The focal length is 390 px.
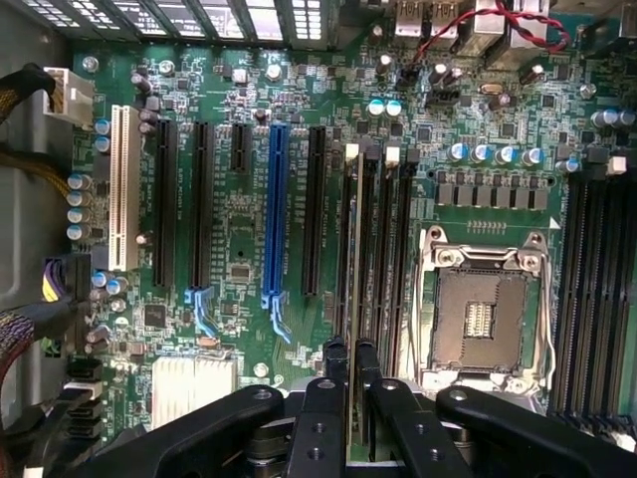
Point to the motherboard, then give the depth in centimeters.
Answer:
[238,249], 21.9 centimeters

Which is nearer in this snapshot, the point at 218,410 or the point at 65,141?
the point at 218,410

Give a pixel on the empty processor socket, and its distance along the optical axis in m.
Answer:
[481,316], 0.218 m

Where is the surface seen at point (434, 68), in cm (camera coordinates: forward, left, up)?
(20.9, -6.3, 9.4)

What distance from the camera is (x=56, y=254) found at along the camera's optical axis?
21.2cm

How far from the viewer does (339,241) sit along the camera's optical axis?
0.707 ft

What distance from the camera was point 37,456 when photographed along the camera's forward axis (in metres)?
0.181

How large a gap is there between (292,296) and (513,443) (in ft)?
0.477

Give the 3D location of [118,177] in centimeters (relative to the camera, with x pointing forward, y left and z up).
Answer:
(20.2, 10.3, 3.4)

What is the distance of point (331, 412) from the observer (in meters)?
0.094

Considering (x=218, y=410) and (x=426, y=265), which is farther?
(x=426, y=265)

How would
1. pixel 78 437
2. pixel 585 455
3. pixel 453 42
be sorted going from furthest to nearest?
pixel 78 437 > pixel 453 42 > pixel 585 455

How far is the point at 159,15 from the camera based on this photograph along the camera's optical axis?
0.601 ft

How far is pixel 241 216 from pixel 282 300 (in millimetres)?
51

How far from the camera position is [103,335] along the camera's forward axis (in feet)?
0.715

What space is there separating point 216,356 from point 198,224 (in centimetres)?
7.6

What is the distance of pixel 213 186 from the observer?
0.709ft

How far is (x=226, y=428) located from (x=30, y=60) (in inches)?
8.16

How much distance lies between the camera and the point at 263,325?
221 millimetres

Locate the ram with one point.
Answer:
(355, 239)
